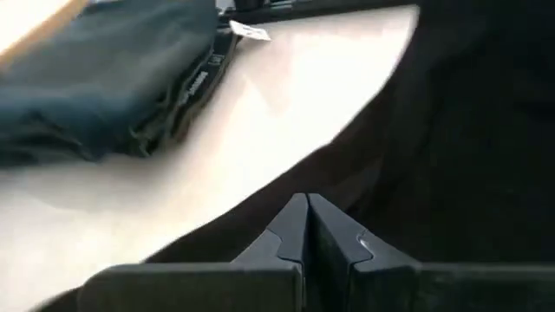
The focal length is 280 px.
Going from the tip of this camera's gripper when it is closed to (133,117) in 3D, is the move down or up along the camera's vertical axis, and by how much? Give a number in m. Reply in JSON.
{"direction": "up", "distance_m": 0.054}

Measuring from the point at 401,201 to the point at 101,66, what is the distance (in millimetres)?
310

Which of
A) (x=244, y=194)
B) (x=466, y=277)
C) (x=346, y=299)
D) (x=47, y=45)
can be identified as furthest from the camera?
(x=47, y=45)

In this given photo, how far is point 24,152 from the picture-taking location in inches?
10.91

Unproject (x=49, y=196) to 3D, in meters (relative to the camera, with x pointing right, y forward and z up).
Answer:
(-0.235, 0.283, -0.038)

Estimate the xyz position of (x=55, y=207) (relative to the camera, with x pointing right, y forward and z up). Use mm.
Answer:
(-221, 272, -48)

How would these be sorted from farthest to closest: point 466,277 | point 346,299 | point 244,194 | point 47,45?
point 47,45 → point 244,194 → point 346,299 → point 466,277

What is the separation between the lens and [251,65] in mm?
349

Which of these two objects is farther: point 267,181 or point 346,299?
point 267,181

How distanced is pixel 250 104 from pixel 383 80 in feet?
0.458

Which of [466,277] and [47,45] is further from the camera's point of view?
[47,45]

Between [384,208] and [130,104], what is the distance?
225mm

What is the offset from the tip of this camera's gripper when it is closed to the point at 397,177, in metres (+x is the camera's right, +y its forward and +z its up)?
(0.084, 0.114, 0.004)

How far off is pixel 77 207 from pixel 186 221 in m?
0.124

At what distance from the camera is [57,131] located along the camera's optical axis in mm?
222

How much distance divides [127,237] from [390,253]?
0.232 m

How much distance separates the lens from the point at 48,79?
280 mm

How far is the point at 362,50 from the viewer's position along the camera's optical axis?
31.8 centimetres

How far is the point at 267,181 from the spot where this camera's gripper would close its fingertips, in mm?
126

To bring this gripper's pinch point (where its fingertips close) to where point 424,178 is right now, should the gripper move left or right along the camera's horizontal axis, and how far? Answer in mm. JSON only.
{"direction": "right", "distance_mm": 104}

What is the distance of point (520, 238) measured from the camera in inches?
7.04

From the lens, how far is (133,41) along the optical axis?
0.989 ft

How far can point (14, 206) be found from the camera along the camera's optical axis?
11.16 inches

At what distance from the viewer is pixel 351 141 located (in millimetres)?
244

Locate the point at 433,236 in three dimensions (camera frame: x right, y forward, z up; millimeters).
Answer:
(106, 193, -54)

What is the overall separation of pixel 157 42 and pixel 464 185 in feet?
1.051

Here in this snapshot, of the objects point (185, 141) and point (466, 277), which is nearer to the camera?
point (466, 277)
